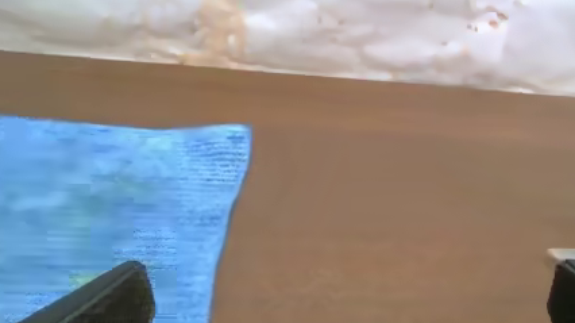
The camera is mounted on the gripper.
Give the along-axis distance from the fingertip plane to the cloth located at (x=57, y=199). about 19.7 cm
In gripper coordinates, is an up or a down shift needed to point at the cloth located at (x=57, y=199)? down
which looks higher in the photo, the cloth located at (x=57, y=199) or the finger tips the cloth located at (x=57, y=199)
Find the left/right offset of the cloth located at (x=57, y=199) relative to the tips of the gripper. left by 23.8 cm
